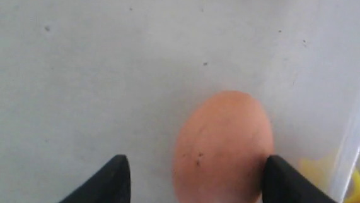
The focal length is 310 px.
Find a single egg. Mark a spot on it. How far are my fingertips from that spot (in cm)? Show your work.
Where the fingertips would meet: at (199, 177), depth ~ 12.0 cm
Single egg: at (221, 158), depth ~ 11.7 cm
Ahead = object depth - fingertip depth = 11.7 - 12.0 = -0.3 cm
Right of the fingertips ~ 0.8 cm
Down from the fingertips ~ -0.8 cm
Distance = sqrt(ahead**2 + right**2 + down**2) = sqrt((-0.3)**2 + 0.8**2 + (-0.8)**2) = 1.2 cm
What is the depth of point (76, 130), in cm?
15.6
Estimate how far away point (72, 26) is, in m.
0.153
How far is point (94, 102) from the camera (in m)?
0.156
